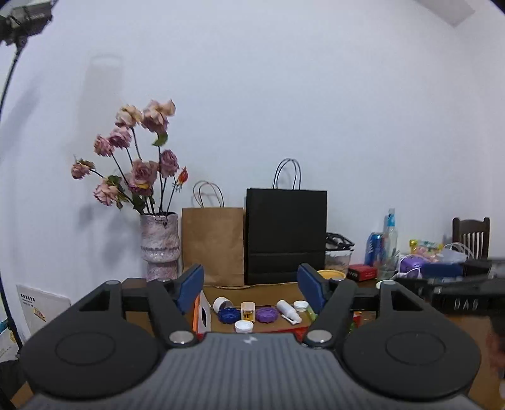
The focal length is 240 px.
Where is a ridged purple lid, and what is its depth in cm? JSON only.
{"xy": [267, 314], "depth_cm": 53.3}
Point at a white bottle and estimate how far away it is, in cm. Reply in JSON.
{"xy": [288, 311], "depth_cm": 54.9}
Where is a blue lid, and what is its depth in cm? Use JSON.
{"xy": [229, 314], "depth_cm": 52.8}
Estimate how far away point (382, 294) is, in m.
0.08
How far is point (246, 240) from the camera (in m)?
0.76
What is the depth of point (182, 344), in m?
0.06
